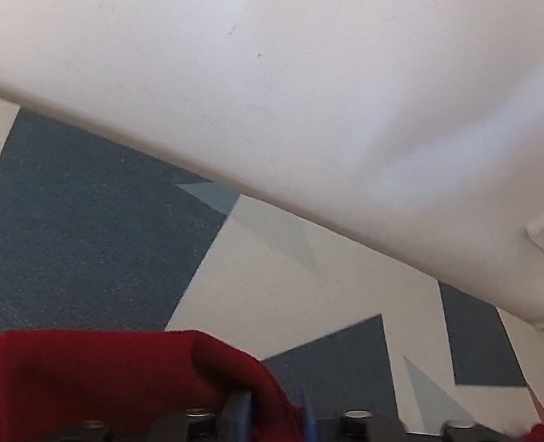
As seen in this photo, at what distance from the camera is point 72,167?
18.0 cm

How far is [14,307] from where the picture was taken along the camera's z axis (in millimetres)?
136

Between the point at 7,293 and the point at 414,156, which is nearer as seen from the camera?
the point at 7,293

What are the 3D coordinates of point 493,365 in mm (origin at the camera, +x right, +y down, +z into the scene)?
(155, 98, 294)

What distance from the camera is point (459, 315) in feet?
0.978

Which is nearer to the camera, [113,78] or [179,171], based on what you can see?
[113,78]

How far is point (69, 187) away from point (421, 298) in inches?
8.27

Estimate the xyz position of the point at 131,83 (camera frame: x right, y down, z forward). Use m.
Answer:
(-0.058, -0.058, 0.185)

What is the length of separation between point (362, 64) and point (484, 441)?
14.7 cm

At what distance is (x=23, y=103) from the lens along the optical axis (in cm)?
18.6

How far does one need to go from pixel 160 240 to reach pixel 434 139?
0.132 meters

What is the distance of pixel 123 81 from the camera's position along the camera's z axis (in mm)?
184

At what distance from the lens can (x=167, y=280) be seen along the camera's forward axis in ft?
0.585

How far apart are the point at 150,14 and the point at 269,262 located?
12.0 centimetres

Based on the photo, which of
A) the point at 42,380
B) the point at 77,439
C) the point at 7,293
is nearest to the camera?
the point at 77,439

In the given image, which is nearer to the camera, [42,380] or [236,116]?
[42,380]

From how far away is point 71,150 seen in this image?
18.4cm

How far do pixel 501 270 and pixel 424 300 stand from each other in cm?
7.8

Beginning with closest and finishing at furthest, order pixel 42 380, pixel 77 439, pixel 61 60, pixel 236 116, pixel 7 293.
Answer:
pixel 77 439
pixel 42 380
pixel 7 293
pixel 61 60
pixel 236 116

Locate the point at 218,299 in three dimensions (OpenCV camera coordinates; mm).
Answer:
(-21, 31, 188)

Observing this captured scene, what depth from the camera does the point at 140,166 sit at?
0.202 meters

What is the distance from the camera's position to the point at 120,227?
179 millimetres

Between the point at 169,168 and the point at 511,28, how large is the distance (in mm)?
159
